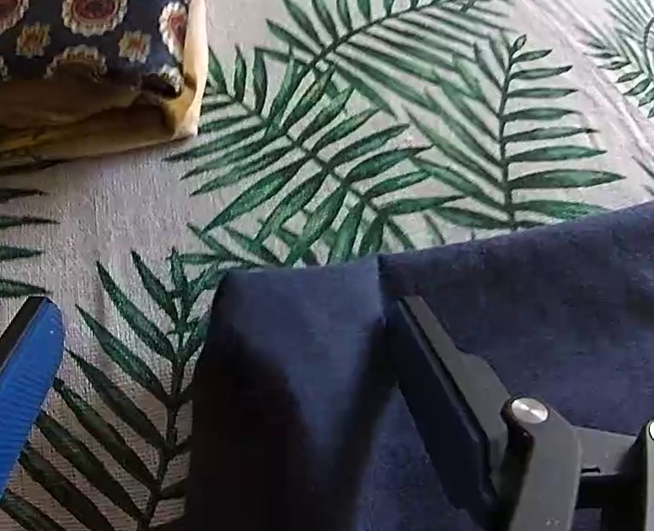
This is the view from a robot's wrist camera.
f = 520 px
Estimate the distance between the camera and the point at (x=490, y=88).
[A] 6.9 centimetres
[B] 11.3 centimetres
[C] 18.5 centimetres
[D] 4.2 centimetres
=> C
Quick one: depth of the point at (x=411, y=374)?
[A] 10.5 centimetres
[B] 14.7 centimetres
[C] 20.6 centimetres
[D] 7.5 centimetres
=> A
What's the camera's distance to the point at (x=612, y=304)?
[A] 13.1 centimetres
[B] 8.6 centimetres
=> A
Is the point at (x=300, y=211) out past 30 centimetres from the camera?
[A] Yes
[B] No
=> B
Distance of the point at (x=300, y=211) relative to the point at (x=271, y=426)?
[A] 6.3 centimetres
[B] 25.4 centimetres
[C] 3.1 centimetres
[D] 12.6 centimetres
=> A
Distance, the point at (x=629, y=136) to the point at (x=490, y=88)?
[A] 3.1 centimetres
[B] 1.4 centimetres
[C] 6.8 centimetres
=> C
Find the depth of the point at (x=460, y=115).
[A] 17.5 centimetres
[B] 34.1 centimetres
=> A
Estimate the camera's range to the point at (x=271, y=426).
[A] 10.8 centimetres
[B] 21.1 centimetres
=> A
